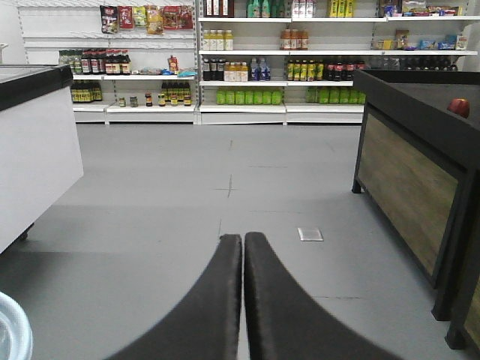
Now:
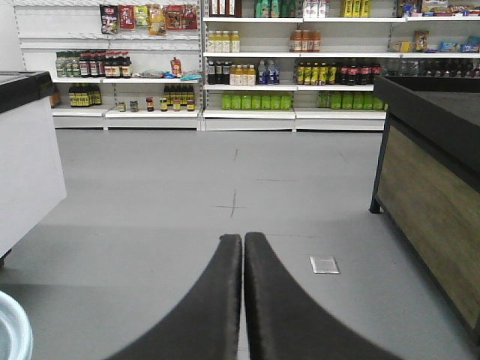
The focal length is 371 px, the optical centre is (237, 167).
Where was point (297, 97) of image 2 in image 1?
[287, 92]
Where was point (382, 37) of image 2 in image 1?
[366, 36]
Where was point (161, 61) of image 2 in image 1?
[159, 59]
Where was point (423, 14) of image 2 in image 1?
[403, 14]
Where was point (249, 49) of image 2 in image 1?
[242, 48]
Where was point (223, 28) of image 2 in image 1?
[217, 27]
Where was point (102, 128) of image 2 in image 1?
[103, 123]
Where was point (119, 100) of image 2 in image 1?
[119, 96]
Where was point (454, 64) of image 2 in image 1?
[433, 61]
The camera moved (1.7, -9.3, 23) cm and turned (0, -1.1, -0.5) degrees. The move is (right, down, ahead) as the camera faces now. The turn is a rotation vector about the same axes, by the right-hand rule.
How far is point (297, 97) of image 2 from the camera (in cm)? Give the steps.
Same point in image 1: (287, 92)
Lens distortion: small
With the camera's turn undone = (287, 92) rotated by (0, 1.1, 0.5) degrees = (295, 92)
Parallax in y = 92 - 97 = -5 px, too small to triangulate
Depth ≈ 387.2 cm
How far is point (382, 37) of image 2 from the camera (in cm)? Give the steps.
Same point in image 1: (366, 36)
Lens distortion: small
With the camera's turn undone = (366, 36) rotated by (0, 1.1, 0.5) degrees = (375, 36)
Parallax in x = 375 - 382 = -7 px, too small to triangulate
Depth ≈ 369.0 cm
